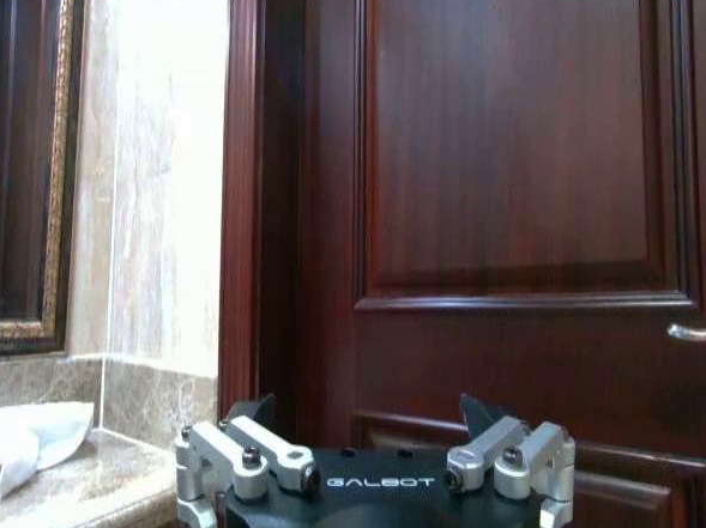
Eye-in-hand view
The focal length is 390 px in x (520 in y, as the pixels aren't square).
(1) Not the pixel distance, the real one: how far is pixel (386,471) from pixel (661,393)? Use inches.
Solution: 18.3 inches
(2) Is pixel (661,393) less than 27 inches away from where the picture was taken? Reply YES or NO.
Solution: YES
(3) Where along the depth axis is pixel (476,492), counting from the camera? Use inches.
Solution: 4.8 inches
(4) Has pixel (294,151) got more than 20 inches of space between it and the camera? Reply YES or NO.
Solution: YES
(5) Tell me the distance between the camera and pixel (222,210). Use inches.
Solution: 26.0 inches
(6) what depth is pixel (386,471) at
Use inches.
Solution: 5.0 inches
